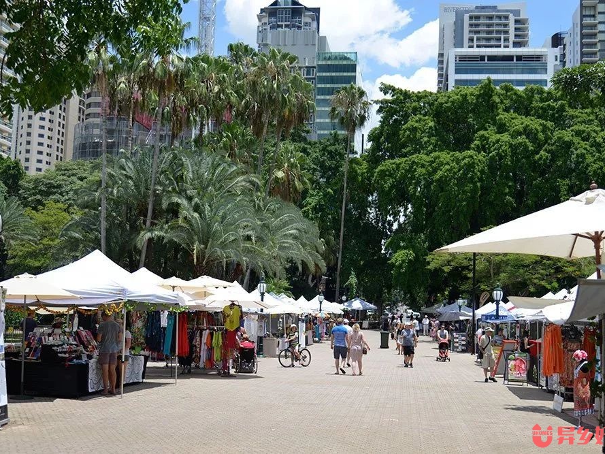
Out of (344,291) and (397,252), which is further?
(344,291)

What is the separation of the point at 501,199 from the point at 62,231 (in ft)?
88.3

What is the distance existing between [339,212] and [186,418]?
49271 mm

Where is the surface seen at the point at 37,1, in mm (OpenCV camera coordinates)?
(-3584, -3050, 10240)

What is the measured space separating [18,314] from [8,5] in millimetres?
31041

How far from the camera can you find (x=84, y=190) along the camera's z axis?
1595 inches

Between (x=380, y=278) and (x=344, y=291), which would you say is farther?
(x=344, y=291)

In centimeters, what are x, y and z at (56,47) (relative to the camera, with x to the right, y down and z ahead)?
(-338, -246, 1041)

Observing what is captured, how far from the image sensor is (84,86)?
36.2ft

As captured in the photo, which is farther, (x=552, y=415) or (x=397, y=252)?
(x=397, y=252)

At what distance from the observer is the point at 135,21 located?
10.5 meters

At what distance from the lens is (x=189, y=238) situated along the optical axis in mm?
37252

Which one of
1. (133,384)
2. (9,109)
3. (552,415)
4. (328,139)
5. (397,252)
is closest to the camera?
(9,109)

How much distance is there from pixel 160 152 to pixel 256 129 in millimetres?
7531

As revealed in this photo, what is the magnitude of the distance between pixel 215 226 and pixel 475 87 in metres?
25.4

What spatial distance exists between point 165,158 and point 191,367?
18.0 metres

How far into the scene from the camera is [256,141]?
182 ft

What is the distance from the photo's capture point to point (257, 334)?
3292 cm

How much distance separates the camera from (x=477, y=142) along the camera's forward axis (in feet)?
162

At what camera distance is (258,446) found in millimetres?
10269

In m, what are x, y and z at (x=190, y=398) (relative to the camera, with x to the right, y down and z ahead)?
(-2.40, 3.69, 16.25)

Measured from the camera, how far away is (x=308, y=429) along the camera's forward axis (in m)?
11.9

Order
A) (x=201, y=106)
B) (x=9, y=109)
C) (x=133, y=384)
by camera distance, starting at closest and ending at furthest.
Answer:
(x=9, y=109) < (x=133, y=384) < (x=201, y=106)
